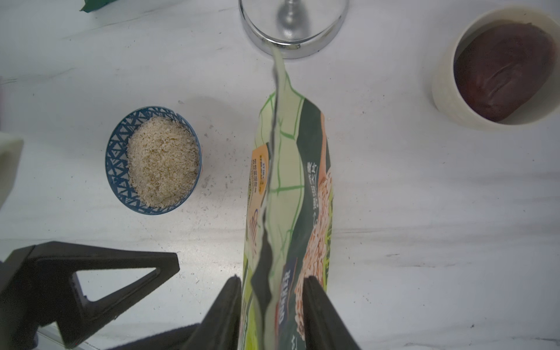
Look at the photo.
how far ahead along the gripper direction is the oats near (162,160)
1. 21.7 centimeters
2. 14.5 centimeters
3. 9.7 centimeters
2
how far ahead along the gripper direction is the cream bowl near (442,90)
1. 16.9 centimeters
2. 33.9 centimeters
1
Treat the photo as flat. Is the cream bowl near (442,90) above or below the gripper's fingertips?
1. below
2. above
2
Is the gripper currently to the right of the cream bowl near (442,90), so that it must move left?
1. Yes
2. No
2
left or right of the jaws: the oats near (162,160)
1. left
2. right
1
